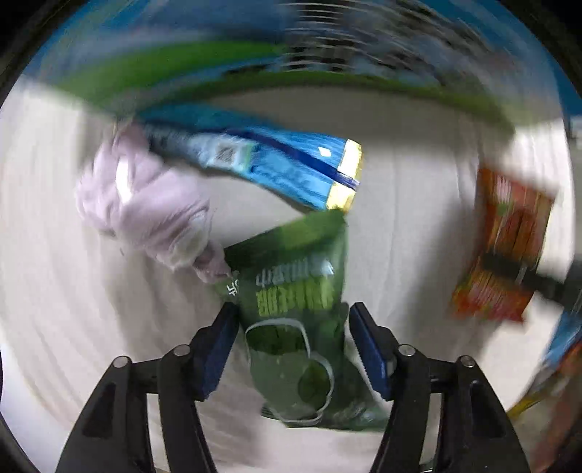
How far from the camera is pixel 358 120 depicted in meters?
0.111

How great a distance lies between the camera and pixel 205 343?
7.4cm

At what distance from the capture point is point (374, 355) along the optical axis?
2.82 inches

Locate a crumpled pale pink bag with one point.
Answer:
(146, 206)

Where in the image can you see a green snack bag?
[294, 291]

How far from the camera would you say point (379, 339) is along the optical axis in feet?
0.252

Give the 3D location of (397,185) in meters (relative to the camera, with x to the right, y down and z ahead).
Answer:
(0.059, -0.033, 0.115)

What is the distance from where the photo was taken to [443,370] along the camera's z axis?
0.058 meters

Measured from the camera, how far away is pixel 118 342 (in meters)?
0.125

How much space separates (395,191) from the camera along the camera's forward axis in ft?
0.378

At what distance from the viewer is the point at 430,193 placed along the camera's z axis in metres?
0.115

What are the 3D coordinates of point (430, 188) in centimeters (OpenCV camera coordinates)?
(8.3, -3.4, 11.5)
